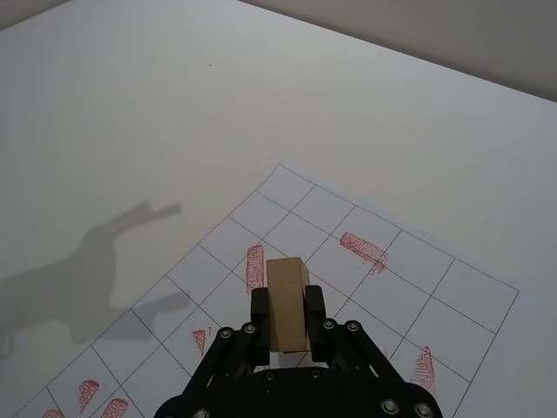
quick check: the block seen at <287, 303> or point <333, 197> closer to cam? Pretty sure it's the block seen at <287, 303>.
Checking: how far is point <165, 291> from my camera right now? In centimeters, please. About 24.3 centimetres from the camera.
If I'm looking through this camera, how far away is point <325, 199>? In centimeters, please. Around 26.6 centimetres.
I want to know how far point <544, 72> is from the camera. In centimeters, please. Its depth is about 28.0 centimetres.
